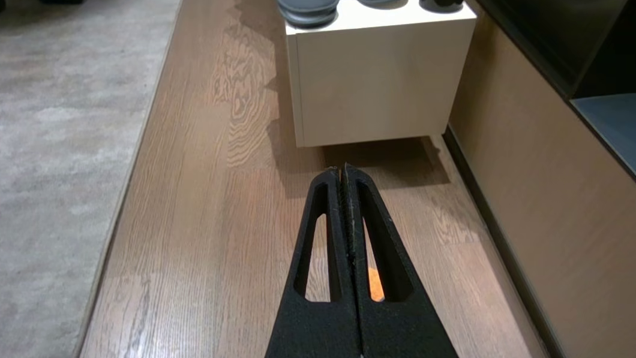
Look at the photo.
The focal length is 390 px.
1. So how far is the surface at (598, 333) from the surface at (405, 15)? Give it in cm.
68.4 cm
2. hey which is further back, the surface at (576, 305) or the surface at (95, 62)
The surface at (95, 62)
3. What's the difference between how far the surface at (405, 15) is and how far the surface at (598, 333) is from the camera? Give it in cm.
21.6 cm
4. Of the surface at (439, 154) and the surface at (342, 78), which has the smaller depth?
The surface at (342, 78)
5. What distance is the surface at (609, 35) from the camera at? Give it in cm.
59.0 cm
